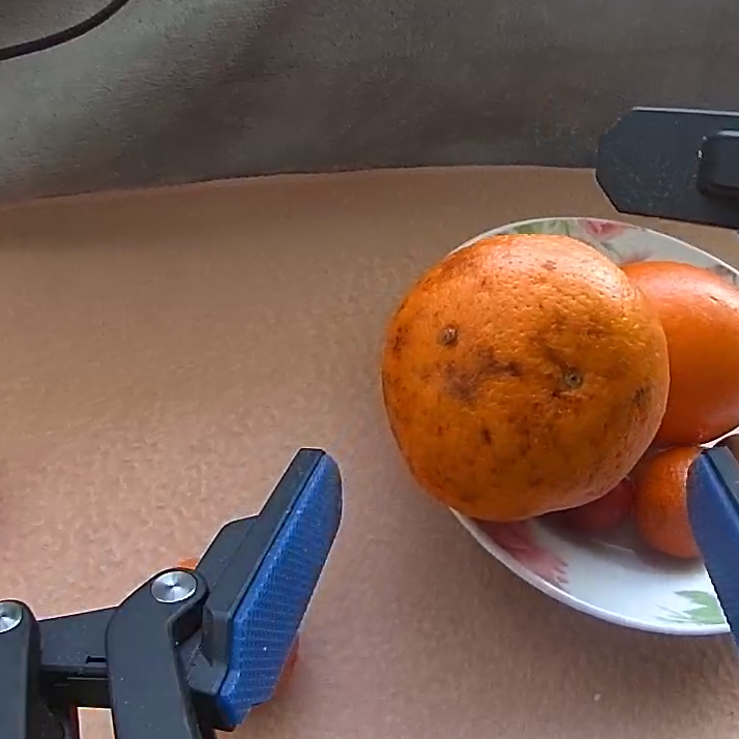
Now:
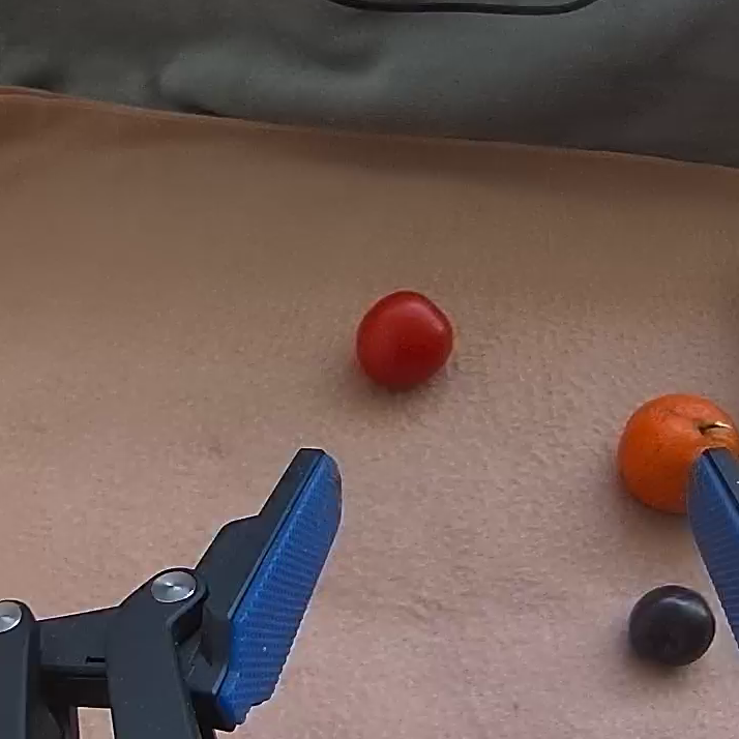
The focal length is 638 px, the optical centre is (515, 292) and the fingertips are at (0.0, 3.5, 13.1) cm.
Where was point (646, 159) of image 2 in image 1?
[275, 180]
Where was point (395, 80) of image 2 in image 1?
out of view
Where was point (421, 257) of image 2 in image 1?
out of view
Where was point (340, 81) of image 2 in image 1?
out of view
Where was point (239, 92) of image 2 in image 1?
out of view
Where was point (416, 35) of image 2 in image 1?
out of view
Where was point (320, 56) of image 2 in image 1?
out of view
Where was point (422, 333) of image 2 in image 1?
out of view
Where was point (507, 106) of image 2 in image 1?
[74, 155]
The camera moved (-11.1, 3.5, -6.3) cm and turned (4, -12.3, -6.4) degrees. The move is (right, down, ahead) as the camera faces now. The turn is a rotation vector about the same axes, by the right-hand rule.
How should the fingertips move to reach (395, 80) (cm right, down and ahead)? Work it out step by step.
Match in image 1: out of view, so can't triangulate
Estimated depth ≈ 28.1 cm
Right of the camera ≈ -5.6 cm
Down from the camera ≈ -9.9 cm
Offset = (right, down, depth) - fingertips = (-5.6, -9.9, 28.1) - (0.0, 3.5, 13.1) = (-5.6, -13.4, 15.0) cm
Would closing now pinch that exact spot? no
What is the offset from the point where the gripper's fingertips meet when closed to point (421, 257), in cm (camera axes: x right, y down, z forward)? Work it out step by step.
Match in image 1: out of view, so can't triangulate
Estimated depth ≈ 26.2 cm
Right of the camera = (x - centre x) * depth / focal length = (421 - 515) * 26.2 / 638 = -3.9 cm
Down from the camera = (y - centre y) * depth / focal length = (257 - 292) * 26.2 / 638 = -1.4 cm
Offset = (right, down, depth) - fingertips = (-3.9, -1.4, 26.2) - (0.0, 3.5, 13.1) = (-3.9, -4.9, 13.1) cm
Would closing now pinch that exact spot? no
